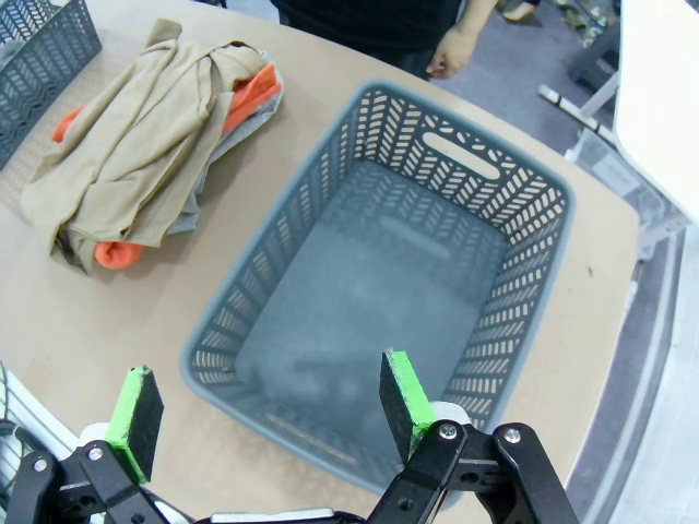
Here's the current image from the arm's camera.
If you stretched a string from point (660,317) straight to point (508,440), how long would it be in inches?

71.2 inches

How far does point (18,222) sit from point (582,380) in inches?

29.1 inches

Can you tell how far point (608,383) is from the camera in inches?

48.9 inches

Tell me the distance from the camera to point (508,440). I need it in inches.

3.4 inches

